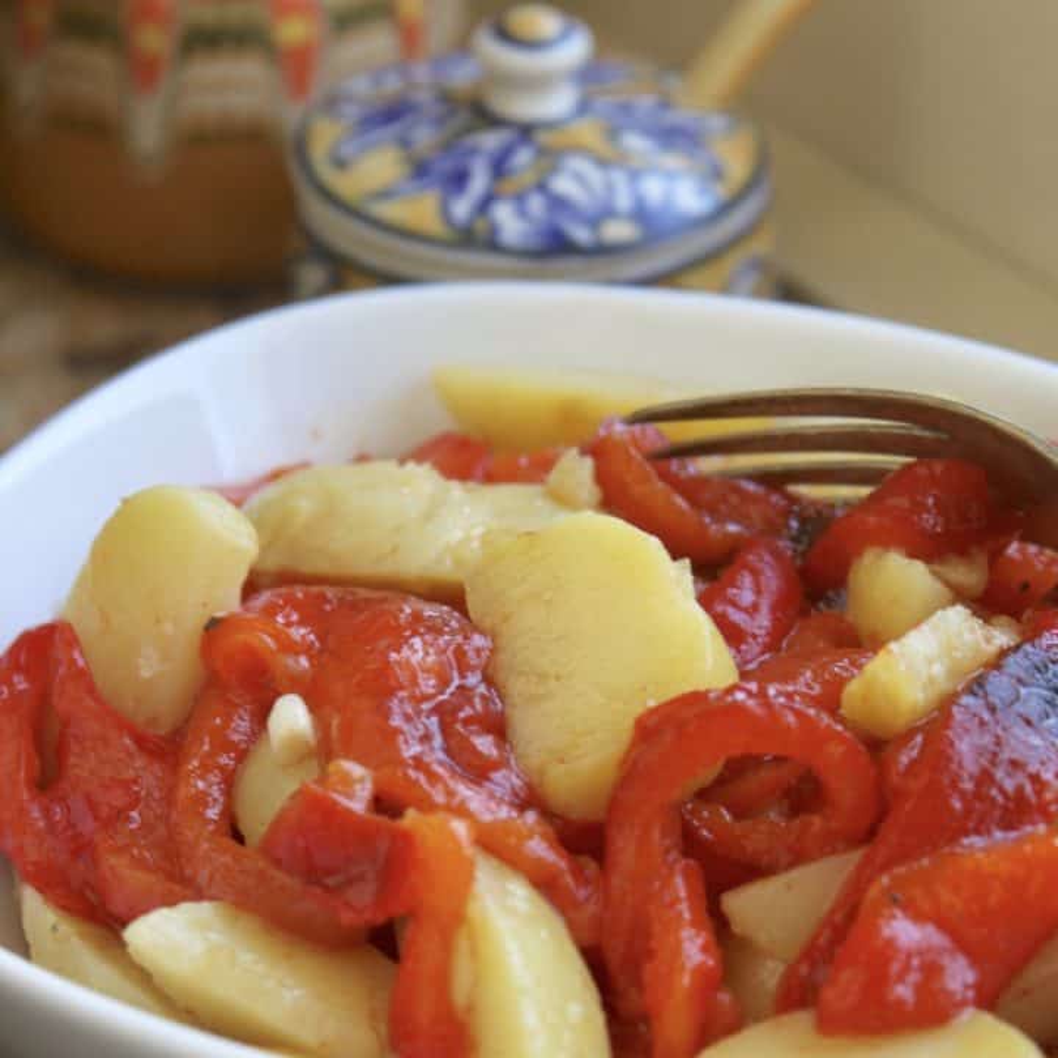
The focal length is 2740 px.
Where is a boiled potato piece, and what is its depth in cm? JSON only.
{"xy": [554, 403], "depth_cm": 43.9}
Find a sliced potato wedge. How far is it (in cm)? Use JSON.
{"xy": [877, 1046], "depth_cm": 32.1}
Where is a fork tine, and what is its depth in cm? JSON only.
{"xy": [810, 406], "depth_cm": 40.2}
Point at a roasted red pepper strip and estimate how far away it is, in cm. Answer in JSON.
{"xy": [373, 723], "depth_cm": 35.3}
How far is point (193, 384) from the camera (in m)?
0.44
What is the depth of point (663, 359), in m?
0.45
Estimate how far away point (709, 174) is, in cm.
52.2
